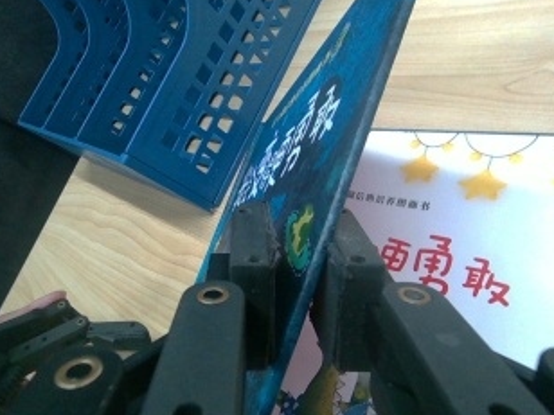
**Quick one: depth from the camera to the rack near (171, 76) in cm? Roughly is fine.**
25

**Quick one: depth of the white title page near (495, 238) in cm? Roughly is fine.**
19

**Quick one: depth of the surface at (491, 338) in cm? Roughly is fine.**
18

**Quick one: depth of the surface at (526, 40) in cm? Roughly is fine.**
22

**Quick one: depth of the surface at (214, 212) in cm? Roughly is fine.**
31

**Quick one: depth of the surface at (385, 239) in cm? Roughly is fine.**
22

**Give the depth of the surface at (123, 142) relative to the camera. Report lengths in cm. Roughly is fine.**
33

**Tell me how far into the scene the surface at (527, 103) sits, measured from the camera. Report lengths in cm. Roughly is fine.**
21

